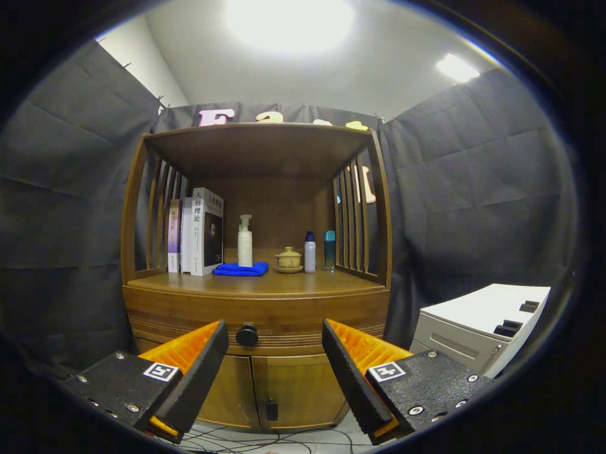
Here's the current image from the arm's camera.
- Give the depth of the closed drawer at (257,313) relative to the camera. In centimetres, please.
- 31.4 centimetres from the camera.
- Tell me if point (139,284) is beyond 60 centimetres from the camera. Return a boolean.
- false
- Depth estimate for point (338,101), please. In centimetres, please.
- Close to 200.6 centimetres.
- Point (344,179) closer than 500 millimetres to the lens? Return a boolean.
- false
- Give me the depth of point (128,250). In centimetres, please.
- Looks like 30.2 centimetres.
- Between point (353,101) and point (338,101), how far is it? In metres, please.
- That's roughly 0.200 metres.
